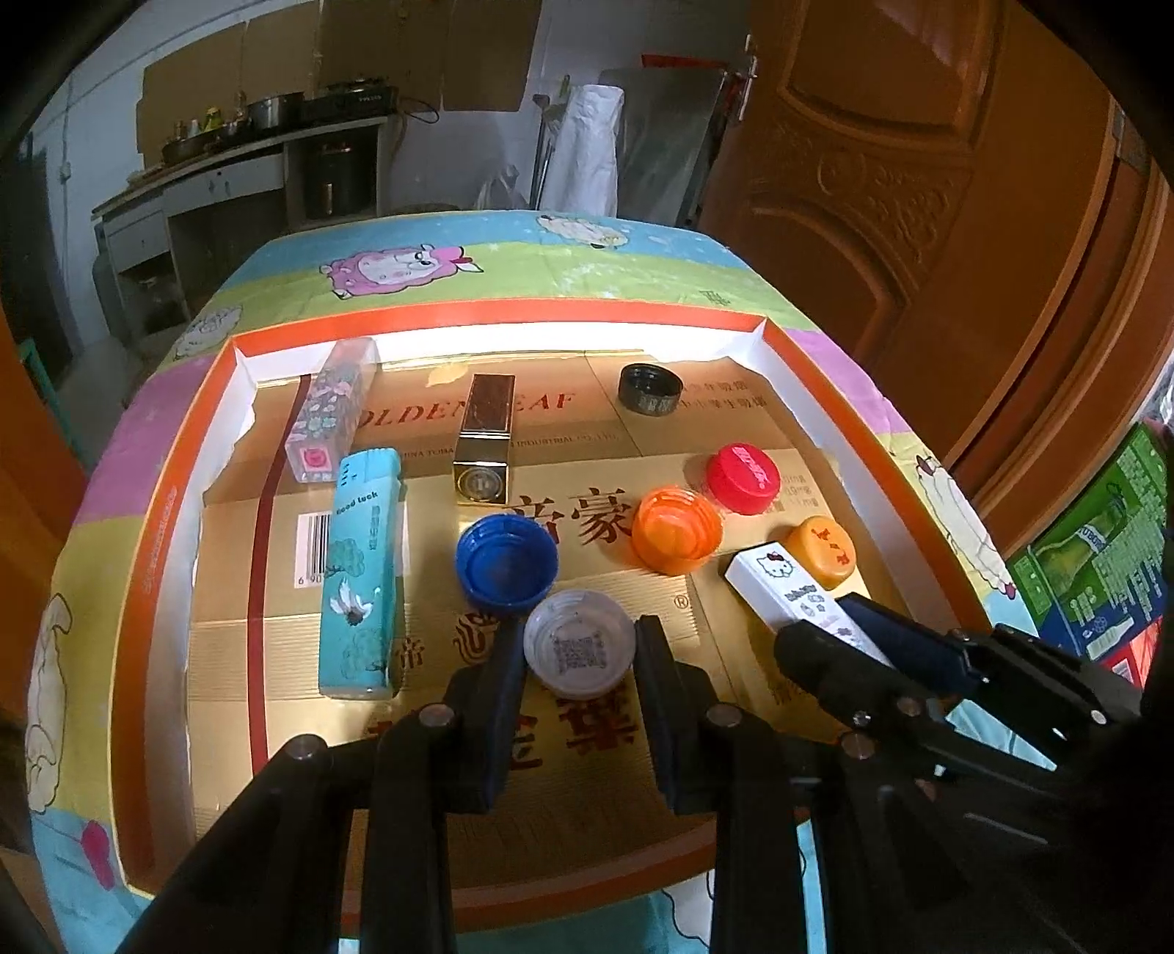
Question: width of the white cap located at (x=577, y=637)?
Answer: about 3.1 cm

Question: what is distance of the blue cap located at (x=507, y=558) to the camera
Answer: about 13.7 cm

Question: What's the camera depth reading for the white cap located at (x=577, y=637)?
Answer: about 12.3 cm

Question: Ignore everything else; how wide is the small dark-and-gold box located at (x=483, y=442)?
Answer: about 1.8 cm

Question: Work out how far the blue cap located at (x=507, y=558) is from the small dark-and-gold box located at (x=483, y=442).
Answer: about 4.0 cm

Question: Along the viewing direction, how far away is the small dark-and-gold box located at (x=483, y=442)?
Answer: about 14.7 cm

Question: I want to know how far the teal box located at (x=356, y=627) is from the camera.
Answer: about 11.0 cm

